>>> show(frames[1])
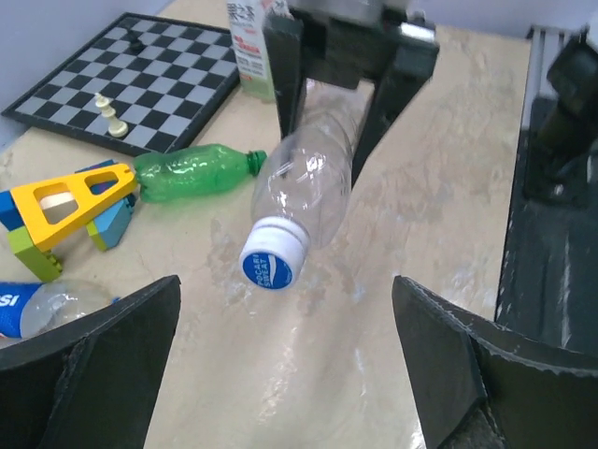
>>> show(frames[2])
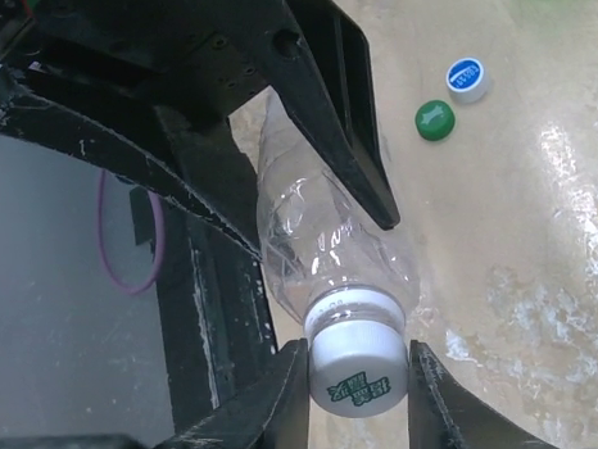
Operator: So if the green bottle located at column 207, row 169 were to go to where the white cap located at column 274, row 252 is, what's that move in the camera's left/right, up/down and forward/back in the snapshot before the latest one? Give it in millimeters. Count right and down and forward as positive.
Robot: 105, 82, -276
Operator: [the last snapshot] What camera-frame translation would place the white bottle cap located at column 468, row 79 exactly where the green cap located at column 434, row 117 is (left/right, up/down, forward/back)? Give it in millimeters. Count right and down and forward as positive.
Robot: -24, 26, 6
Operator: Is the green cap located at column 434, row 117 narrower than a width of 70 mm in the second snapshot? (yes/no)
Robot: yes
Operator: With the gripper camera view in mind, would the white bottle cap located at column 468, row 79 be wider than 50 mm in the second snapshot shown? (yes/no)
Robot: no
